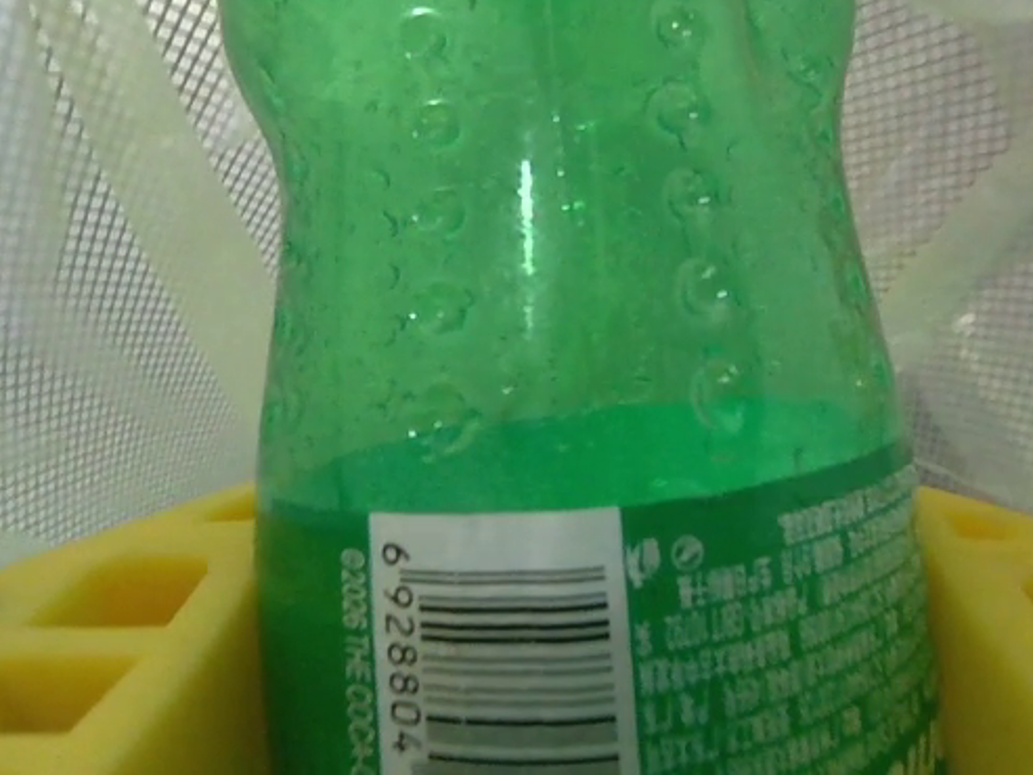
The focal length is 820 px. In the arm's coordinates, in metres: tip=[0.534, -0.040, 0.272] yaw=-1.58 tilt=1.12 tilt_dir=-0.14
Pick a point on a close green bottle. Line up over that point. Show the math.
Close green bottle: at (547, 252)
Going straight down, the gripper lands at: (615, 524)
Offset right in the picture: about -0.016 m
Offset up in the picture: about 0.009 m
Picture right, in the arm's axes = (cos(yaw), sin(yaw)) = (cos(-1.58), sin(-1.58)) = (-0.009, -1.000)
Picture up, in the arm's axes = (-sin(yaw), cos(yaw)) = (1.000, -0.009)
Move = offset right * picture right + offset up * picture up = -0.016 * (-0.009, -1.000) + 0.009 * (1.000, -0.009) = (0.009, 0.016) m
New position = tip + move = (0.534, -0.040) + (0.009, 0.016) = (0.543, -0.024) m
Length of the move = sqrt(0.009^2 + 0.016^2) = 0.018 m
Lined up already (within 0.02 m)? 0.018 < 0.02, so yes
